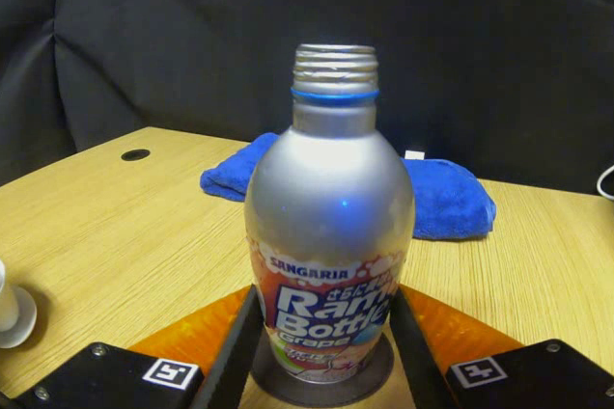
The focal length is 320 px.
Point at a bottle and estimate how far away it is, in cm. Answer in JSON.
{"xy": [330, 189], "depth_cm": 8.8}
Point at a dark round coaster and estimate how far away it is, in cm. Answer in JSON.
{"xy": [308, 395], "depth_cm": 14.1}
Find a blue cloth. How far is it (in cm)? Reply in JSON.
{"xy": [467, 218], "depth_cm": 28.7}
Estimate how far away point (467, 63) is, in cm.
36.1
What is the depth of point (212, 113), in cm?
53.5
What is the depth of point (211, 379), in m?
0.074
